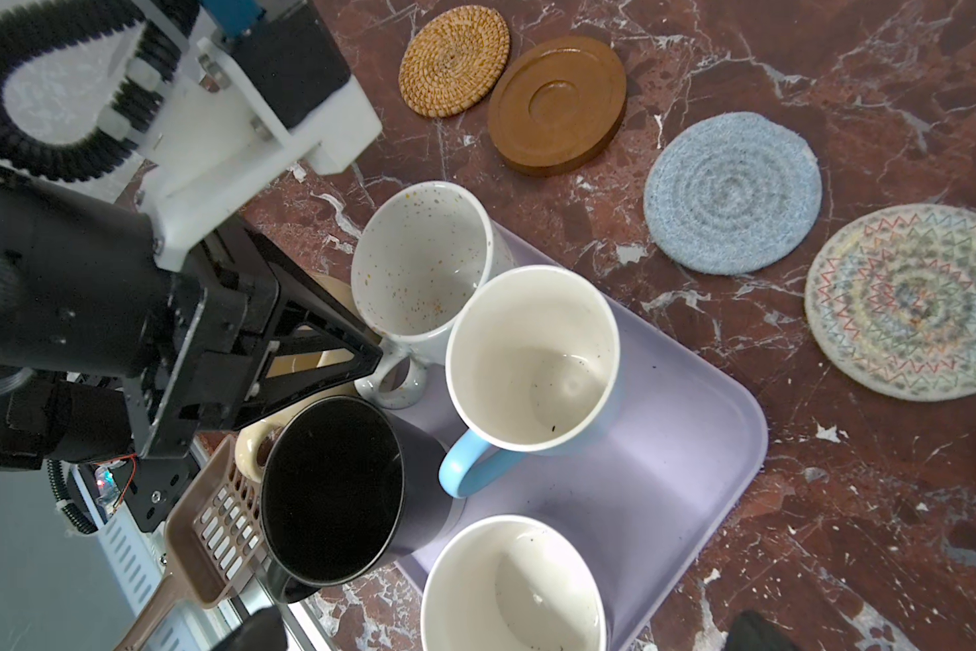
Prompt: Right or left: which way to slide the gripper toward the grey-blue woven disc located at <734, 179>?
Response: Right

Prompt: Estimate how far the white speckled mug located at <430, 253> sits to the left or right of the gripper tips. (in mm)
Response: 42 millimetres left

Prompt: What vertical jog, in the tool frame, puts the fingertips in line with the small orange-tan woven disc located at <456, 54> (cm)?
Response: 14.5 centimetres up

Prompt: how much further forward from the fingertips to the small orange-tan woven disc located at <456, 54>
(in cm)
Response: 41.7 centimetres

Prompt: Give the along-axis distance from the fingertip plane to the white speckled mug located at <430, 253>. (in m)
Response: 0.241 metres

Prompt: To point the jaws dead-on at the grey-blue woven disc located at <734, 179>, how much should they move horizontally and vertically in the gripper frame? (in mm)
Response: 159 millimetres right, 62 millimetres up

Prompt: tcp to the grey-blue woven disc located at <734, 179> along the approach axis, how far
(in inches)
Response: 10.0 inches

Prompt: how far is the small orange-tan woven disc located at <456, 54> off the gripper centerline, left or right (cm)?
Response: 3.2 centimetres left

